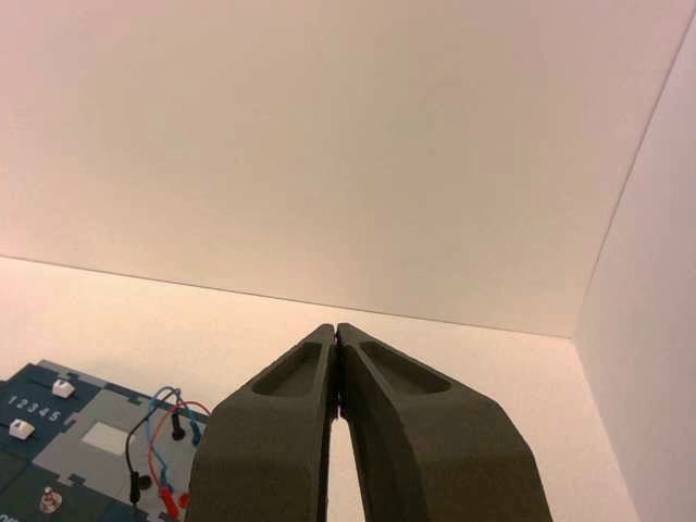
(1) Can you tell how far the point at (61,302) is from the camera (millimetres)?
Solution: It's 689 millimetres away.
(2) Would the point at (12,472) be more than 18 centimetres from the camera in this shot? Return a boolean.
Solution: true
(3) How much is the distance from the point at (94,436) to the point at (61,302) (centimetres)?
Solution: Estimated: 33.3 centimetres.
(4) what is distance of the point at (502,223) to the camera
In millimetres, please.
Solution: Looks like 606 millimetres.
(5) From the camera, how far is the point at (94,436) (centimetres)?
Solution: Depth: 44.3 centimetres.
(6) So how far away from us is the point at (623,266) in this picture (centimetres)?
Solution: I'd say 54.8 centimetres.
